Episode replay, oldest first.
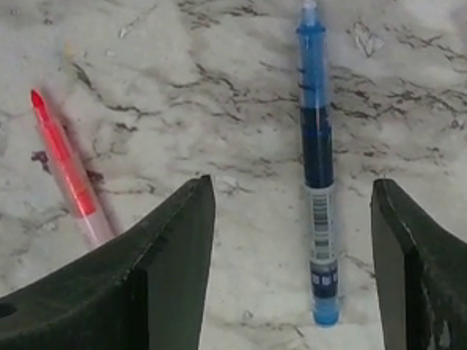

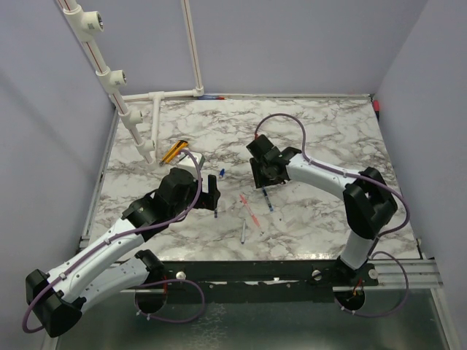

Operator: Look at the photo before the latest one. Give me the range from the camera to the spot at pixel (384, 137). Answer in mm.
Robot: 198
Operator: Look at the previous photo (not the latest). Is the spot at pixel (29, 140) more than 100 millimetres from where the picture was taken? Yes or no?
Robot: yes
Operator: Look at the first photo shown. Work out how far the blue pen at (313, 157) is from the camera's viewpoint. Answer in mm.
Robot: 196
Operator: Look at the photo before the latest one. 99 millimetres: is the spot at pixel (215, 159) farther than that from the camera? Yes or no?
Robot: yes
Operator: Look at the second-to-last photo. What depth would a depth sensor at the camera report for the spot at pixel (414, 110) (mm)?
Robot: 192
